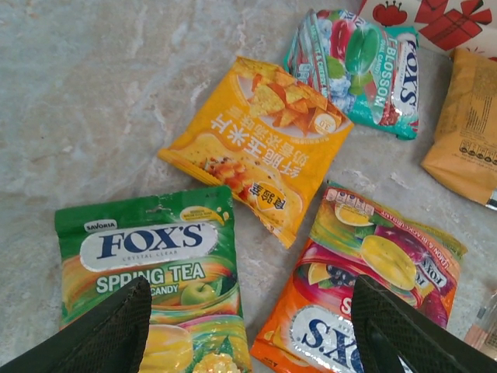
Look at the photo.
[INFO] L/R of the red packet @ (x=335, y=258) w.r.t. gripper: right
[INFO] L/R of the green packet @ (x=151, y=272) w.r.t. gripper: left
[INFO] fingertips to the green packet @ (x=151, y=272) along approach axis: 9.2 centimetres
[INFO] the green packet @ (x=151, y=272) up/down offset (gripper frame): 7.7 centimetres down
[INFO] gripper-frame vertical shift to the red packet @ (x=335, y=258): 8.4 centimetres down
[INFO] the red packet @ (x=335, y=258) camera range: 23.5 centimetres
